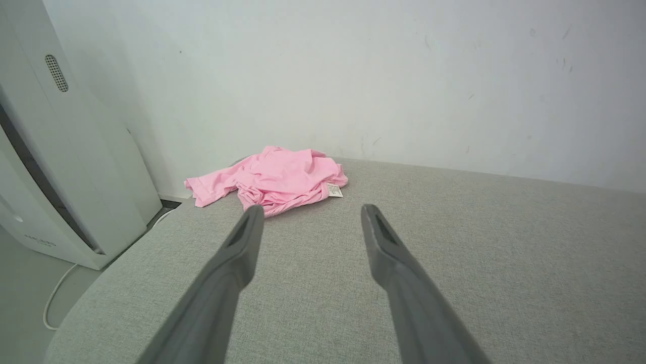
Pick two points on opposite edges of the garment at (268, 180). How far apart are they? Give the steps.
Physical span ≈ 24.4 cm
Endpoints: (195, 204), (333, 160)
Span in pixels = √((333 - 195)² + (204 - 160)²) = 145 px
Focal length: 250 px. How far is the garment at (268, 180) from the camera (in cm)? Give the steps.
Depth = focal length · physical span / span in pixels = 250 · 24.4 / 145 = 42.1 cm
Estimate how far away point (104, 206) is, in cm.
74.2
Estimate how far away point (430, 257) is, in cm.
28.0
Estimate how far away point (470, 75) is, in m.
0.543
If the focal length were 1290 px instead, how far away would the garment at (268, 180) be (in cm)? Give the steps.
Depth = focal length · physical span / span in pixels = 1290 · 24.4 / 145 = 217.1 cm
